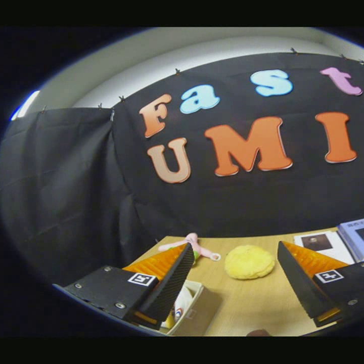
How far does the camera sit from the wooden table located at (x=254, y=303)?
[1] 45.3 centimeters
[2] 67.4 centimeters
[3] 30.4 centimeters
[3] 30.4 centimeters

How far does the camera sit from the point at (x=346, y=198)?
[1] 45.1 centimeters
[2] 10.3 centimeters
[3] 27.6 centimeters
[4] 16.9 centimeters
[1] 45.1 centimeters

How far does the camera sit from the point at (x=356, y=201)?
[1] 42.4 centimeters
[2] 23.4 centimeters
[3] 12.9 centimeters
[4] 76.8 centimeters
[1] 42.4 centimeters

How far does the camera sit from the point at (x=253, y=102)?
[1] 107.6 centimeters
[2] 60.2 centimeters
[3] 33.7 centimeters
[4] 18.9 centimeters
[2] 60.2 centimeters

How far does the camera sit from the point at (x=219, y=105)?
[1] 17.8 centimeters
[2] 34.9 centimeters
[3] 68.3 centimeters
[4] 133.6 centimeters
[3] 68.3 centimeters

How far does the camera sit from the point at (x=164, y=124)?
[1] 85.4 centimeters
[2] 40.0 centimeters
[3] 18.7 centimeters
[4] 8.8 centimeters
[1] 85.4 centimeters

